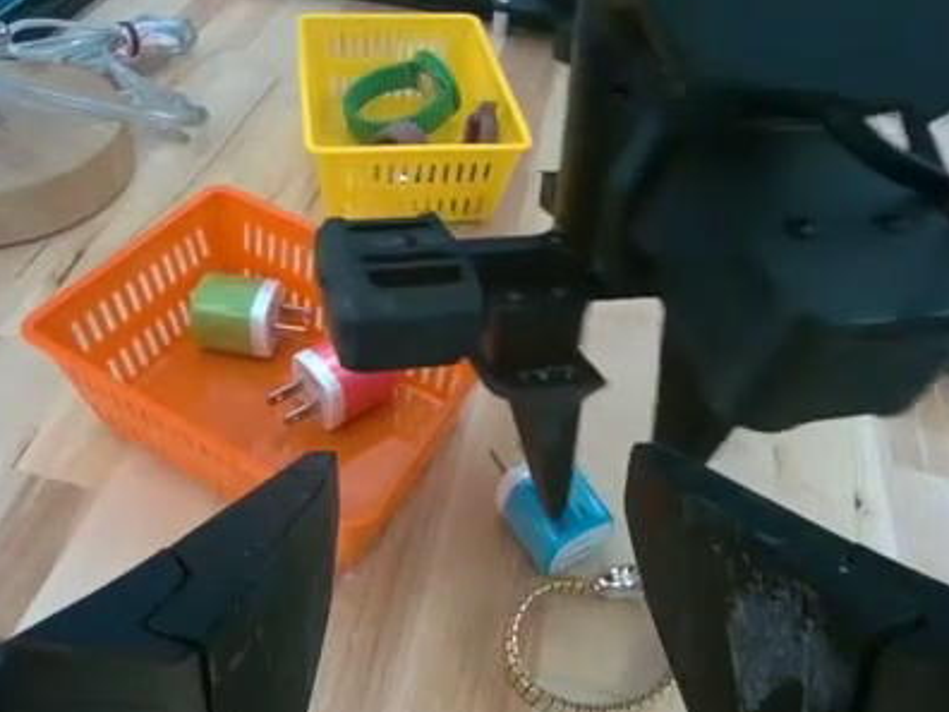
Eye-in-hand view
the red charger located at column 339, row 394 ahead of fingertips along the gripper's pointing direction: 19 cm
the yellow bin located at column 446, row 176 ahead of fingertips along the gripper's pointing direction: 31 cm
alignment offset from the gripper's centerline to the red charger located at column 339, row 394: left: 4 cm; down: 7 cm
